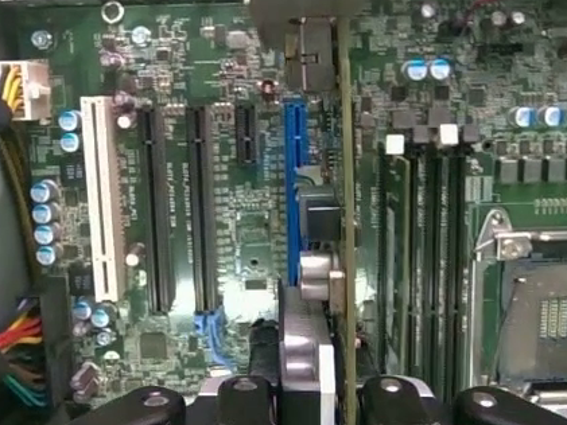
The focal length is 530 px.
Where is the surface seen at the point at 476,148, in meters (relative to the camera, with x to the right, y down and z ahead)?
(0.083, -0.028, 0.228)

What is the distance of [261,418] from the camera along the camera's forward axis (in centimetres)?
9.4

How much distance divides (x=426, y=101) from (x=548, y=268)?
0.304 feet

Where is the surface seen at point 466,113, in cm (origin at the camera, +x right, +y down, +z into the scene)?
(7.8, -4.2, 22.5)

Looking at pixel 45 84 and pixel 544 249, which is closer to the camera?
pixel 45 84

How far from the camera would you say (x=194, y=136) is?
21.7 centimetres

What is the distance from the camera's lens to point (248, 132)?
0.709ft

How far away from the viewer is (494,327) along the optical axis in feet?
0.798

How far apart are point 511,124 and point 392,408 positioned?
0.166 m

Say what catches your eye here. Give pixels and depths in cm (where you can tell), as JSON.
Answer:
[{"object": "motherboard", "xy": [547, 116], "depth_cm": 21.7}, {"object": "gpu", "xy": [346, 184]}]

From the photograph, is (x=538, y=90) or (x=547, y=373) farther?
(x=547, y=373)

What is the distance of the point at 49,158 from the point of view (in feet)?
0.738

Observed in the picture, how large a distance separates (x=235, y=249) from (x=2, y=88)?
11.2 cm

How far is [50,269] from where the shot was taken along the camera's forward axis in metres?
0.232

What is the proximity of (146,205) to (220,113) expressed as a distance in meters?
0.051

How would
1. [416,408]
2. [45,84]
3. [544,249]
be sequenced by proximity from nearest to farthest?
[416,408] < [45,84] < [544,249]

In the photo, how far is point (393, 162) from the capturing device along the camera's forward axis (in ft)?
0.693

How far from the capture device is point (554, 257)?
236 millimetres
